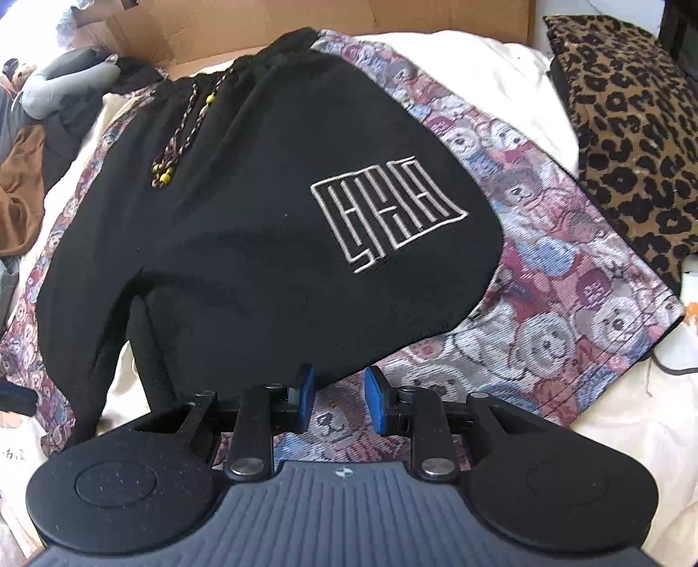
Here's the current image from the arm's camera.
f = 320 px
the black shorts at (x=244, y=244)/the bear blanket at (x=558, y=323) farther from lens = The black shorts
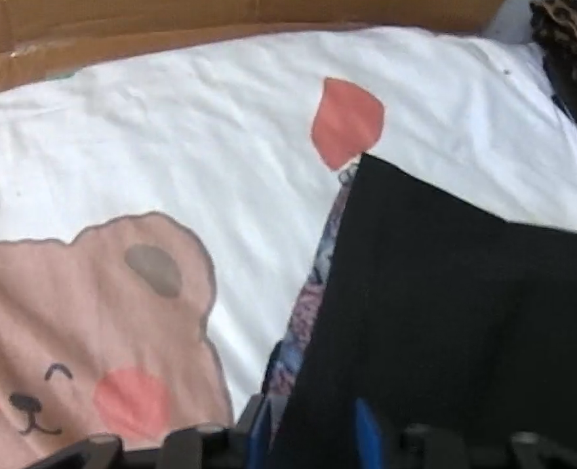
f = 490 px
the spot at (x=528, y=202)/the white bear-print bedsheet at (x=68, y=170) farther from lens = The spot at (x=528, y=202)
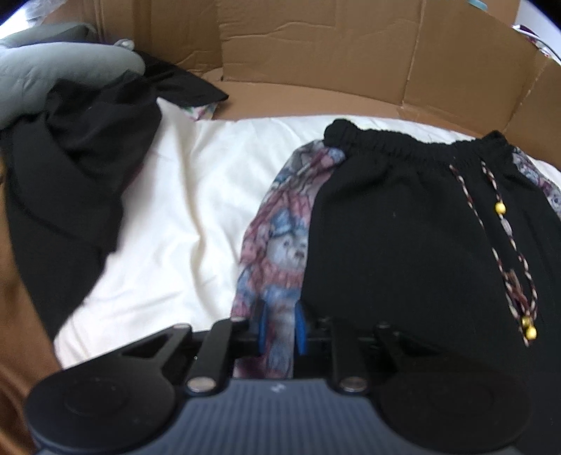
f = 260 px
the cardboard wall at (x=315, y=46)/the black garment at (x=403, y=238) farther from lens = The cardboard wall
